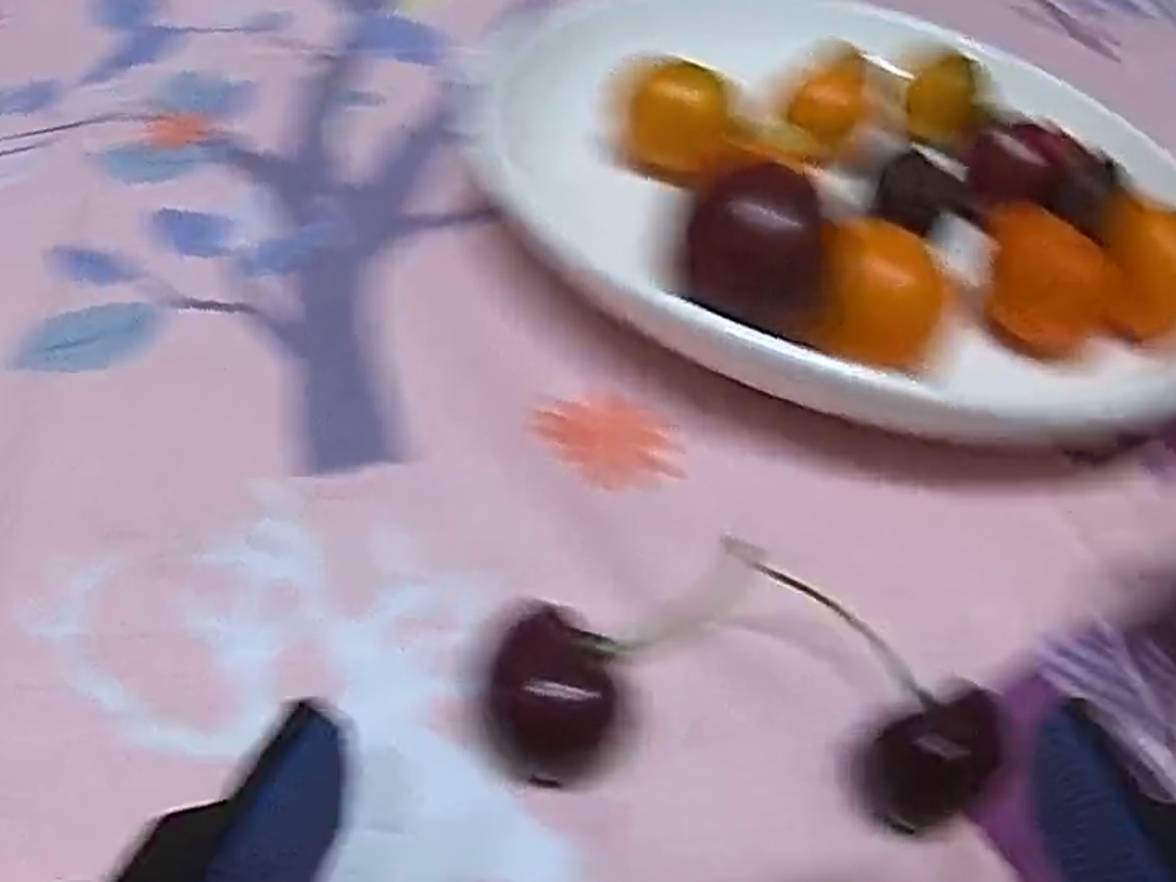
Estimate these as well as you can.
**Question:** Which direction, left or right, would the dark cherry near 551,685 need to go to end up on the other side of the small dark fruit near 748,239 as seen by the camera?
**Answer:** right

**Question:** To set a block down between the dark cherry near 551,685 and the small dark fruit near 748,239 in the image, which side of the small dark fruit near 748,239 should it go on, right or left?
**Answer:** left

